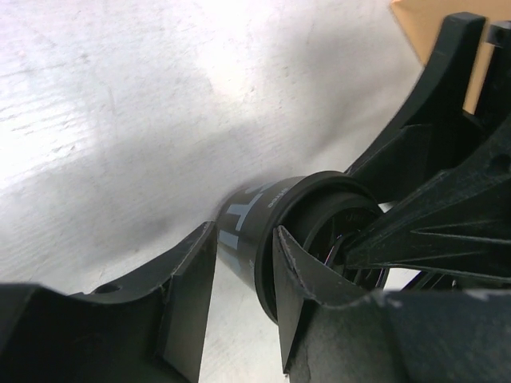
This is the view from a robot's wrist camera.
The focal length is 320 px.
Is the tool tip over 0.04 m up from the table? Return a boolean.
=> True.
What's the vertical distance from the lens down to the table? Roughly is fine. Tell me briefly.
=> The camera is 0.21 m above the table.
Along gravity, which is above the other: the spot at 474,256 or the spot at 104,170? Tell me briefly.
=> Of the spot at 474,256 and the spot at 104,170, the spot at 474,256 is higher.
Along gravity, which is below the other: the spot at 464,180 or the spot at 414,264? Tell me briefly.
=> Of the spot at 464,180 and the spot at 414,264, the spot at 414,264 is lower.
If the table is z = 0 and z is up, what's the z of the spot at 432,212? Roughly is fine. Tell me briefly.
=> The spot at 432,212 is 0.14 m above the table.
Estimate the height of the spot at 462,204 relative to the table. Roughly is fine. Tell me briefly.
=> Measured up from the table, the spot at 462,204 is at 0.15 m.
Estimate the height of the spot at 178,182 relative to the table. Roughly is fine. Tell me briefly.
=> Relative to the table, the height of the spot at 178,182 is 0.00 m.
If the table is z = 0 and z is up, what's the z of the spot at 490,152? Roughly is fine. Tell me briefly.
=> The spot at 490,152 is 0.16 m above the table.
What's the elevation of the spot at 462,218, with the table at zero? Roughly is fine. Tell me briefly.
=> The spot at 462,218 is 0.14 m above the table.
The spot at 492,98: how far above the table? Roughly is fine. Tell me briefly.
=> Measured up from the table, the spot at 492,98 is at 0.14 m.
